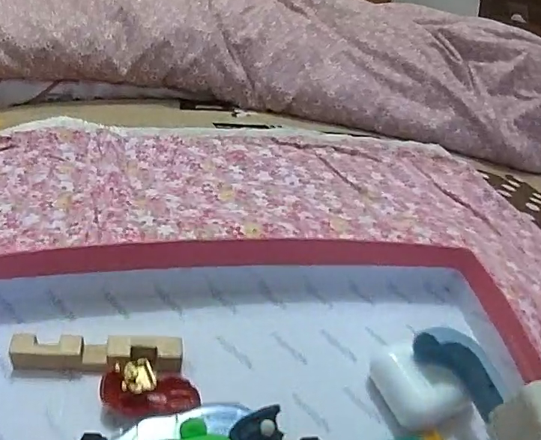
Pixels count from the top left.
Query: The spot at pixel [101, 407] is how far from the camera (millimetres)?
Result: Looks like 165 mm.
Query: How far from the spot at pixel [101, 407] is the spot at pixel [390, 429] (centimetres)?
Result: I'd say 12.8 cm.
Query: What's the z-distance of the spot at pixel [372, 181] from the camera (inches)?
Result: 17.4 in.
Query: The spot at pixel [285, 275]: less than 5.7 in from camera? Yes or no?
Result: no
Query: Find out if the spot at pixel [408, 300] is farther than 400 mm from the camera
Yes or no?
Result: no
